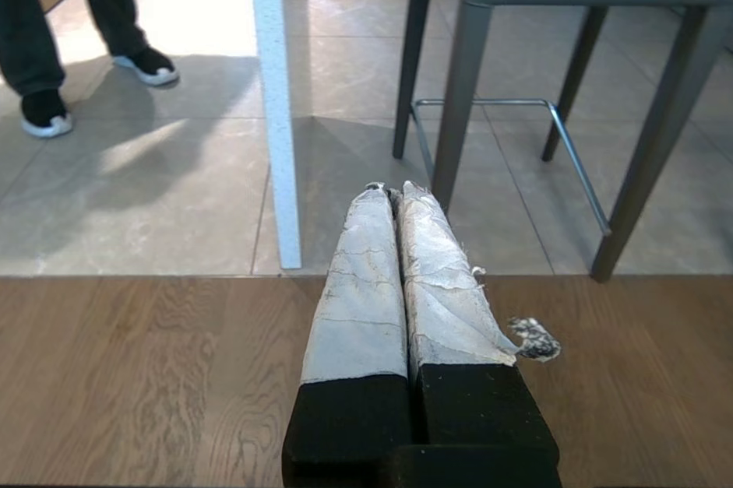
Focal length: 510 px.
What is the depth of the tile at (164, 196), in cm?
118.7
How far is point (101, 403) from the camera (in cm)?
79.4
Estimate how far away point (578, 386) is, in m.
0.830
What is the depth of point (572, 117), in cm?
146.3
